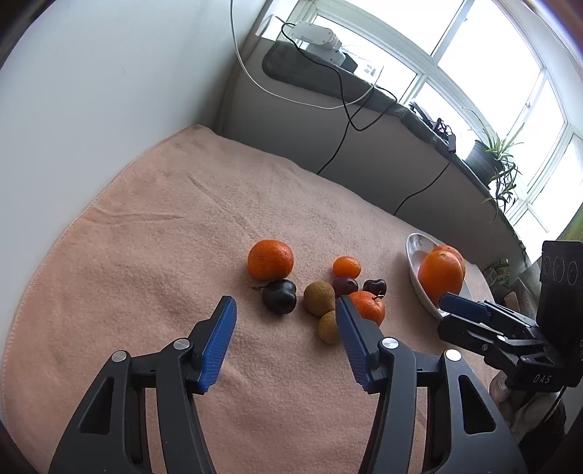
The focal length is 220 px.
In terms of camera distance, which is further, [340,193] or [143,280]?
[340,193]

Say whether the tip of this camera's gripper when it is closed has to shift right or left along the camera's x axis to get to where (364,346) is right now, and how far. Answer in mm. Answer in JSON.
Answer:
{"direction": "right", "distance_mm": 29}

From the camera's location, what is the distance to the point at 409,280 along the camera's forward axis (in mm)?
279

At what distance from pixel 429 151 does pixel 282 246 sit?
48.9 centimetres

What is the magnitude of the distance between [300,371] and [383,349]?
0.09 m

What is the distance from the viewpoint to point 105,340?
94mm

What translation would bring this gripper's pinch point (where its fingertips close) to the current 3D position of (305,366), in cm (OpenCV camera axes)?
(1.3, 5.6, 1.4)

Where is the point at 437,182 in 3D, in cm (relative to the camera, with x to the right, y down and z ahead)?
(40.0, -15.9, 48.1)

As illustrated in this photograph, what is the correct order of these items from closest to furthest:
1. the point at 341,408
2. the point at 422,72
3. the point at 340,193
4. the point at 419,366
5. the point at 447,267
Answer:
the point at 419,366 → the point at 341,408 → the point at 447,267 → the point at 340,193 → the point at 422,72

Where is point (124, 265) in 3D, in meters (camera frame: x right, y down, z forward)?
(-0.118, 0.017, 0.132)

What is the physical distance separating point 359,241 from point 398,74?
1238 mm

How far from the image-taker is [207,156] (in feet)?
0.88

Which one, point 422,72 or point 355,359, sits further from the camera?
point 422,72

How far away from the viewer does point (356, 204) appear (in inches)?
13.78

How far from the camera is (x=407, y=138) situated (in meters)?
0.42

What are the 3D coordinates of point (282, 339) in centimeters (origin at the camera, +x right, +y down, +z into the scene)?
(-0.4, 7.1, 15.3)

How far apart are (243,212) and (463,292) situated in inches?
14.70

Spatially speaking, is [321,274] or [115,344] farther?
[321,274]

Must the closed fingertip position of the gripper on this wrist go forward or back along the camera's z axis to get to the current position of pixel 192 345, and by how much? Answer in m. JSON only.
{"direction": "back", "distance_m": 0.059}

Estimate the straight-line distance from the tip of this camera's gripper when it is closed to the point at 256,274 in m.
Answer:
0.05

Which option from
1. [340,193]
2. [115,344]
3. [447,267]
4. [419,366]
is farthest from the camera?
[340,193]

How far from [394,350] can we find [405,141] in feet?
1.66

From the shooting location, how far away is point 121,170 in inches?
6.95

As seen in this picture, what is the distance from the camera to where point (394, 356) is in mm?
64

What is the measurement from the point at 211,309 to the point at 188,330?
24 millimetres

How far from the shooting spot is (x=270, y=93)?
0.39 metres

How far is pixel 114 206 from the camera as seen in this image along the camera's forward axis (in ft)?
0.51
